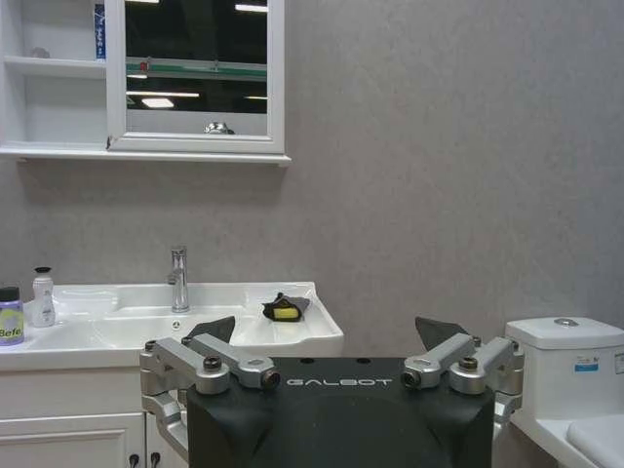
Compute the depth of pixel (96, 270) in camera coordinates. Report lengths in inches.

44.3 inches

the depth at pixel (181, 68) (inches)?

41.2 inches

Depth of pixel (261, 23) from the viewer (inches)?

41.9 inches

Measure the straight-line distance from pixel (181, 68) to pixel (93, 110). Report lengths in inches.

12.0 inches

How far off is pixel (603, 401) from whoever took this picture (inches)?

45.0 inches

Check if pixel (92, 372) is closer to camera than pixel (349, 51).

Yes

